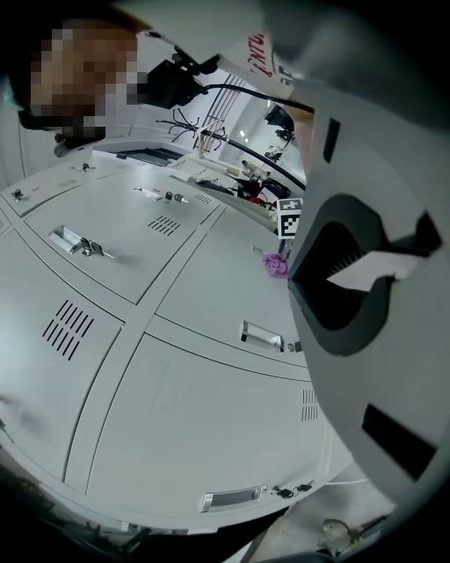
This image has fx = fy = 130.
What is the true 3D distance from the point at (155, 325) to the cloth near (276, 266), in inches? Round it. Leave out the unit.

13

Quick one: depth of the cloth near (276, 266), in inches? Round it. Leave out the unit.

14

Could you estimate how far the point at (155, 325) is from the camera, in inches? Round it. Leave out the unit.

7

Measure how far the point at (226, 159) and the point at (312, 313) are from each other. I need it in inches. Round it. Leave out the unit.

268

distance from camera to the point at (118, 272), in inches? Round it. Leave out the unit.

7

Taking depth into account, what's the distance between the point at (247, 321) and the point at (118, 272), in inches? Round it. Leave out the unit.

10

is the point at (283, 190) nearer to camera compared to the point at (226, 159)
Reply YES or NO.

YES

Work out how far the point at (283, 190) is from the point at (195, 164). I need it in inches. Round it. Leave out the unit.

56

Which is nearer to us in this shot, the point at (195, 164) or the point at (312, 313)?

point at (312, 313)

